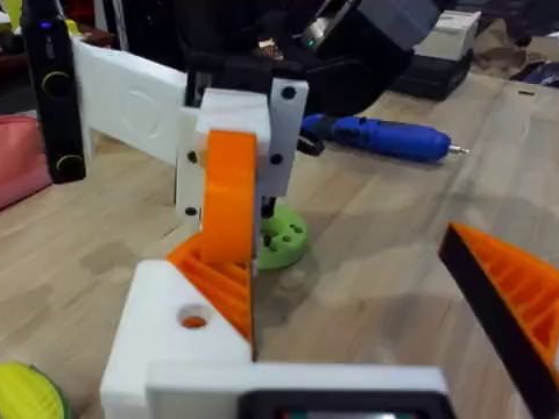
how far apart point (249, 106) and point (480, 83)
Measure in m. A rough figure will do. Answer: 0.79 metres
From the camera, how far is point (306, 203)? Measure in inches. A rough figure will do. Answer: 20 inches
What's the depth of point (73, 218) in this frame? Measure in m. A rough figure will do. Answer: 0.47 metres
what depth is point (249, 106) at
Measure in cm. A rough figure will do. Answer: 20 centimetres
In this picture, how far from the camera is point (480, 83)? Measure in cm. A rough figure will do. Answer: 85 centimetres
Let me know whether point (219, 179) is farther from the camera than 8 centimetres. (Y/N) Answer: Y
